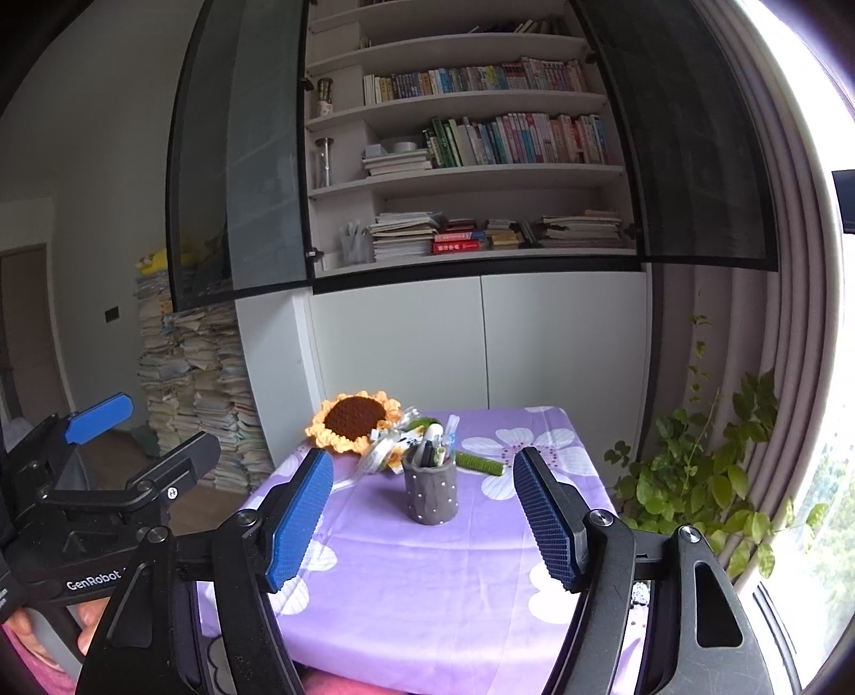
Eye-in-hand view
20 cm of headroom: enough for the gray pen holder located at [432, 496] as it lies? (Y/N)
Y
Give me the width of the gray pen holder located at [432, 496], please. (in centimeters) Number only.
7
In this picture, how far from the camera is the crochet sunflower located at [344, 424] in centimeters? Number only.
63
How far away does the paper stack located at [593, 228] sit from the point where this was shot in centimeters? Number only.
90
